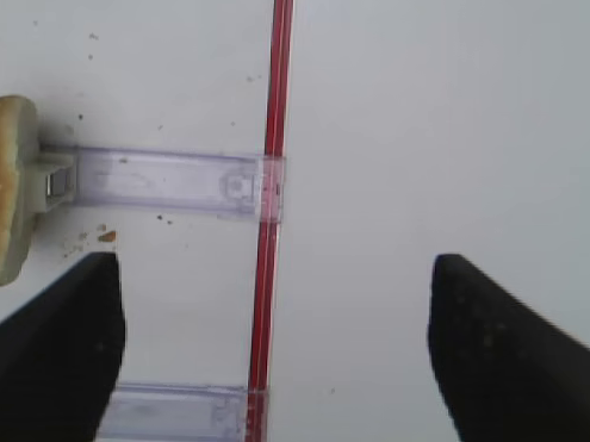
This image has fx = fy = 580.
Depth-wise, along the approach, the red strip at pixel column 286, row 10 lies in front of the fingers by 221 mm.
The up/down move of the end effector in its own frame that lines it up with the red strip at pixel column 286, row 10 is 23 mm up.
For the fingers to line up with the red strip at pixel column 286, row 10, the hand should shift 7 mm to the right.
